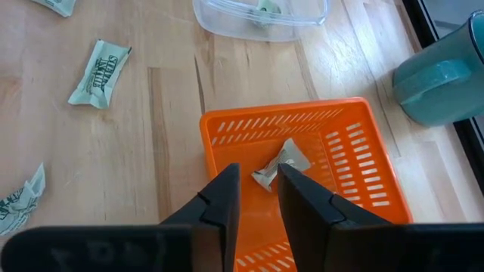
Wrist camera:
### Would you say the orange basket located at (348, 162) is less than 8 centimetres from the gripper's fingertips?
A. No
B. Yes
A.

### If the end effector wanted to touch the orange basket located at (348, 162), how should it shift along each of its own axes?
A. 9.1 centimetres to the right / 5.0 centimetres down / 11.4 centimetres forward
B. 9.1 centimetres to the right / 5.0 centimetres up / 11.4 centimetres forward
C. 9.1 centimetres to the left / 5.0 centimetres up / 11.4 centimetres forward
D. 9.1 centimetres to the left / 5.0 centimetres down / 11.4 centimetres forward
A.

